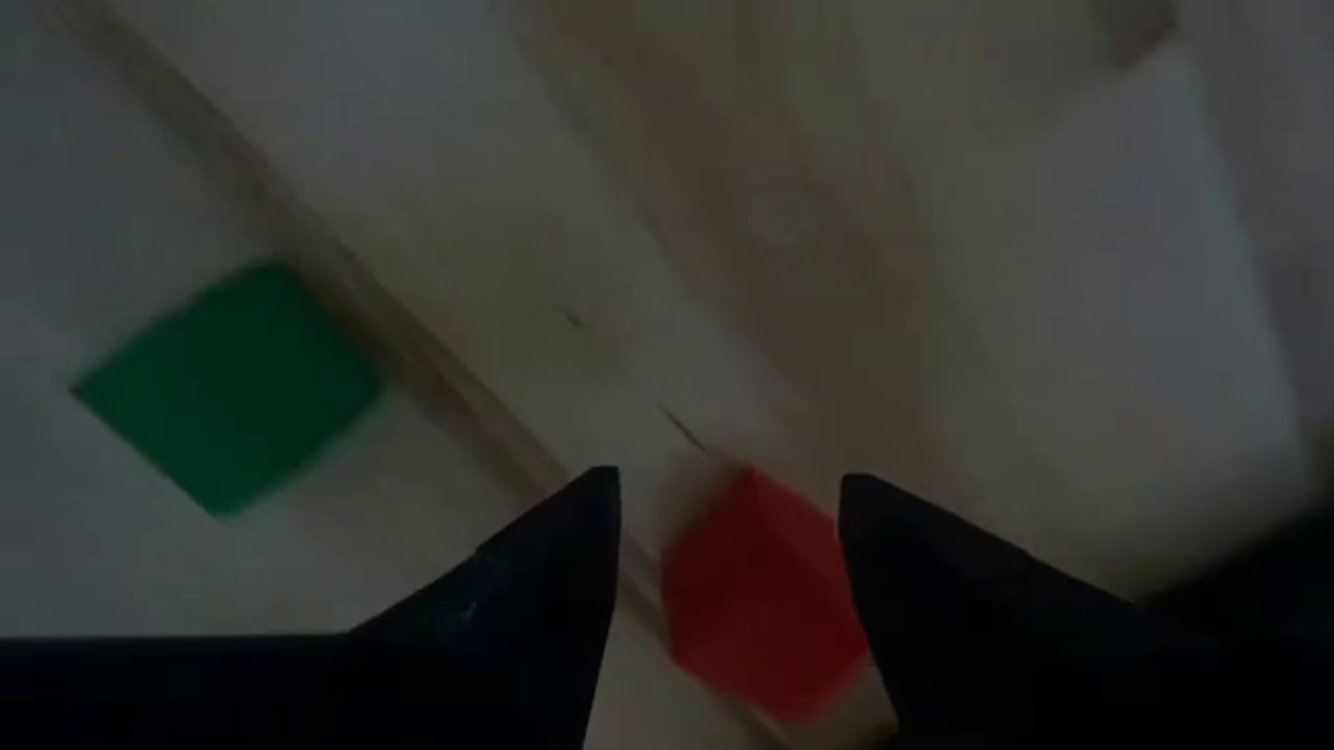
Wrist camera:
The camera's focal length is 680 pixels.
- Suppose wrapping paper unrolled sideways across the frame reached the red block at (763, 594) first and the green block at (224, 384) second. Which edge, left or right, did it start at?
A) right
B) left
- A
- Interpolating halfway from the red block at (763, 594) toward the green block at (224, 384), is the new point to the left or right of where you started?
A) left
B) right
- A
